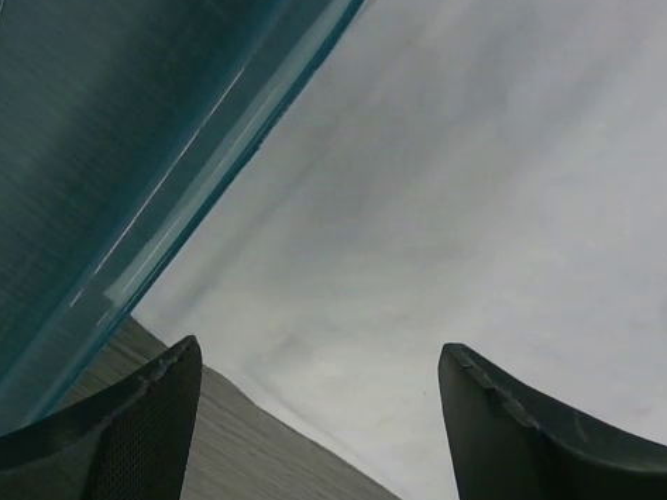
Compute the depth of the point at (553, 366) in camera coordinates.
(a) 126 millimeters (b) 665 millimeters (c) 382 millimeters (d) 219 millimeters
d
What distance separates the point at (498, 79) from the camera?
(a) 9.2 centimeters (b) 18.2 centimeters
b
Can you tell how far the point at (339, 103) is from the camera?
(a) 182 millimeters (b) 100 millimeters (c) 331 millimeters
a
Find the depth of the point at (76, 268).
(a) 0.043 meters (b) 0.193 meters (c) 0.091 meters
b
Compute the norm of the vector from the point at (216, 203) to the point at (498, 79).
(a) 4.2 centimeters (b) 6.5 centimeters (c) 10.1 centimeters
c
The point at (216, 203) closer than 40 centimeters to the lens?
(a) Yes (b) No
a
